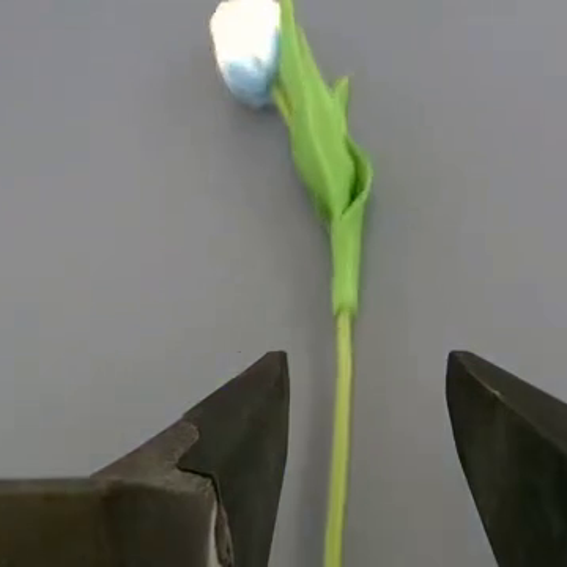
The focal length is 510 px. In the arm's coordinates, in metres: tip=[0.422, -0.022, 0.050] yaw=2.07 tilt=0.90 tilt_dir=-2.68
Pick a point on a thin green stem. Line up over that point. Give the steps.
Thin green stem: pixel (342, 391)
Where the gripper would land: (350, 432)
Error right in the image ≈ -0.003 m
Error up in the image ≈ 0.012 m
Image right, in the arm's axes = (cos(yaw), sin(yaw)) = (cos(2.07), sin(2.07)) = (-0.479, 0.878)
Image up, in the arm's axes = (-sin(yaw), cos(yaw)) = (-0.878, -0.479)
Move = error right × image right + error up × image up = -0.003 × (-0.479, 0.878) + 0.012 × (-0.878, -0.479) = (-0.009, -0.008) m
Goal = tip + move = (0.422, -0.022) + (-0.009, -0.008) = (0.413, -0.030) m
Distance to move = √((-0.009)² + (-0.008)²) = 0.012 m
Lined up before moving (within 0.02 m)? 0.012 < 0.02, so yes
